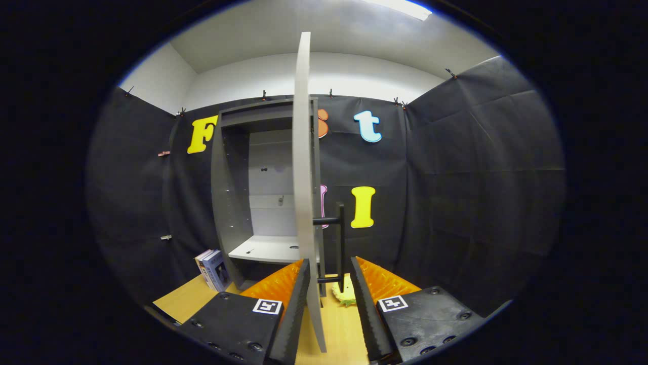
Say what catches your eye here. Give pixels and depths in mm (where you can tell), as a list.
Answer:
- wooden floor [339, 329]
- pale shelf [266, 249]: 582 mm

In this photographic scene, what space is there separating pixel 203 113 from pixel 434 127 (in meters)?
1.598

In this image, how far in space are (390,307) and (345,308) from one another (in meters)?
0.694

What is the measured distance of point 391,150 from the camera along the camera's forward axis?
1031 mm

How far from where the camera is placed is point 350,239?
1.029 m

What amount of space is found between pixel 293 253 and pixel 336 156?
2.262ft

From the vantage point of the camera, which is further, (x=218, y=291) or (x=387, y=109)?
(x=387, y=109)

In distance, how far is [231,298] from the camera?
62 mm

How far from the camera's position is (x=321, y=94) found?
989 millimetres

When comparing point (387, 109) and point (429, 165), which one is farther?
point (387, 109)

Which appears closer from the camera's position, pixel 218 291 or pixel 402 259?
pixel 218 291

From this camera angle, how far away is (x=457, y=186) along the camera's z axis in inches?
26.23

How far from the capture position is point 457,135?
2.077 feet

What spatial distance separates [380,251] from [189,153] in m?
1.576

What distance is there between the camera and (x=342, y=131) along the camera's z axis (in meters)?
0.995

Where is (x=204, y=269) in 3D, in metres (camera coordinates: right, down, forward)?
(-0.573, 0.426, 0.516)

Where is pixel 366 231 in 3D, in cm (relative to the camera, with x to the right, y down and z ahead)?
(25.5, 31.7, 103.6)

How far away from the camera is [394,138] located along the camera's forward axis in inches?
40.58
